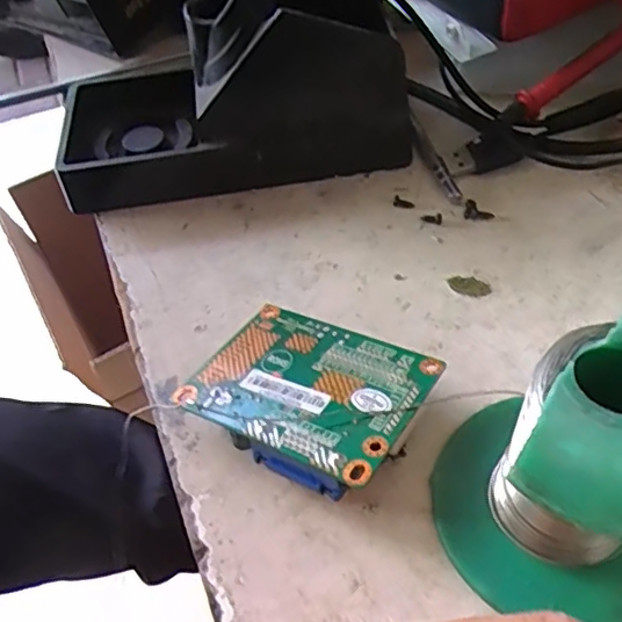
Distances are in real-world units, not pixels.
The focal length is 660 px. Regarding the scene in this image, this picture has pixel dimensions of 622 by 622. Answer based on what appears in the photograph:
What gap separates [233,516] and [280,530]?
1.4 cm

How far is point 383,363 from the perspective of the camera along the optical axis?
8.08 inches

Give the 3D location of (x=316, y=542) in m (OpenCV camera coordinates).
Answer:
(0.002, 0.065, 0.187)

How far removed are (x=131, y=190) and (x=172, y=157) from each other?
0.024m

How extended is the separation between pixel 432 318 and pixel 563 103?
11.8 centimetres

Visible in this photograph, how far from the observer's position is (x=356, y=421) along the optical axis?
189 mm

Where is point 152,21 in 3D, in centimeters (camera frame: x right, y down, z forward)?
(-8.6, -15.8, 35.9)

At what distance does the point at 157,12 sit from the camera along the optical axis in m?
0.358

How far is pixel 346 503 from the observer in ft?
0.625

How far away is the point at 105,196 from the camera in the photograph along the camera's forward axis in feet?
0.917

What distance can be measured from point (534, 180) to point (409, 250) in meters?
0.066

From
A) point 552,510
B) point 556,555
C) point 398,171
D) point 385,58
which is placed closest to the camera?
point 552,510

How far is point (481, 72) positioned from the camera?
1.004ft

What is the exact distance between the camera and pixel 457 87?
27.8 centimetres

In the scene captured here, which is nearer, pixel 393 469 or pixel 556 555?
pixel 556 555

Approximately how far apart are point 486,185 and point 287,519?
161mm

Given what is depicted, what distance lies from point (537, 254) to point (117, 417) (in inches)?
13.34

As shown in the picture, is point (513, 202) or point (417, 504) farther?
point (513, 202)

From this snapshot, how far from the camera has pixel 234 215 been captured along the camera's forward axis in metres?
0.275

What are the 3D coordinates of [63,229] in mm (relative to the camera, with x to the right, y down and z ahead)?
(-357, -118, 961)

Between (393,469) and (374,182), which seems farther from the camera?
(374,182)

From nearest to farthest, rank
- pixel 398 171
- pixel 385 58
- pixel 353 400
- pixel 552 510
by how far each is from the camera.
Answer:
pixel 552 510 < pixel 353 400 < pixel 385 58 < pixel 398 171

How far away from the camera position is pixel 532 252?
0.812 ft
